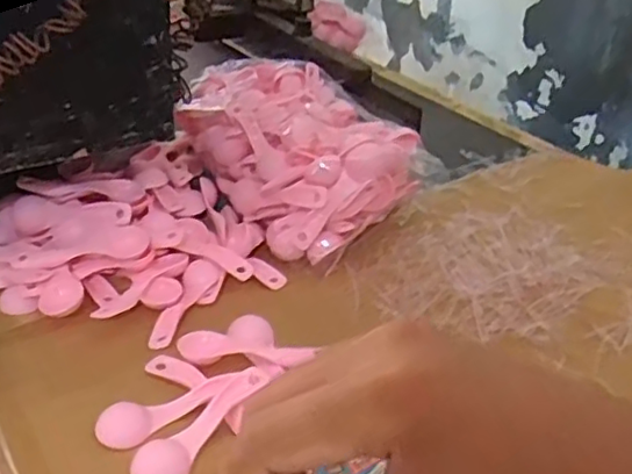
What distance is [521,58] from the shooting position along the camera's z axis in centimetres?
149.4

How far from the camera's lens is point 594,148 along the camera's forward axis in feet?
4.589

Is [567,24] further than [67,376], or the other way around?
[567,24]

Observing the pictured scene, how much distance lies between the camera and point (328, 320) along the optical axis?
0.590 metres

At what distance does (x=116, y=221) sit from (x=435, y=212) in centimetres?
32.2

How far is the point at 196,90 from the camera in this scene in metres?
0.785

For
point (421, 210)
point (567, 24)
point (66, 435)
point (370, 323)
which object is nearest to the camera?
point (66, 435)

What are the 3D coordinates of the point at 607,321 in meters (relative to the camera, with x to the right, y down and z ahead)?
(0.241, 0.070, 0.609)

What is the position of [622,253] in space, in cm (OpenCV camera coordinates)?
(29.0, 1.6, 69.7)

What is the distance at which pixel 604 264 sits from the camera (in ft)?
2.224

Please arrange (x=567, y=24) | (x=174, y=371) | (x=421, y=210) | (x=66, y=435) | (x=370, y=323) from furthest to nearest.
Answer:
1. (x=567, y=24)
2. (x=421, y=210)
3. (x=370, y=323)
4. (x=174, y=371)
5. (x=66, y=435)

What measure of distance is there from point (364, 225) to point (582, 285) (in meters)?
0.198

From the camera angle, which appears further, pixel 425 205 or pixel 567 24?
pixel 567 24

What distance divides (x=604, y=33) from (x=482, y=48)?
30.6 centimetres

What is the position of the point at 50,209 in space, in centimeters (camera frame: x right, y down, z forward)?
(-24.2, -2.5, 64.7)

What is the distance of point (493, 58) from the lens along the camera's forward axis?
5.108 ft

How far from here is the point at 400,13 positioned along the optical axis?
174.8 cm

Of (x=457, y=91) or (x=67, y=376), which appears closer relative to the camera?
(x=67, y=376)

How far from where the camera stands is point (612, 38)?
1.304 metres

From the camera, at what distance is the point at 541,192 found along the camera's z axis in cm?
77.3

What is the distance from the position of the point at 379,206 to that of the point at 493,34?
102.0cm

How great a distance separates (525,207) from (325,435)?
579mm

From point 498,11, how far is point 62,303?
48.37 inches
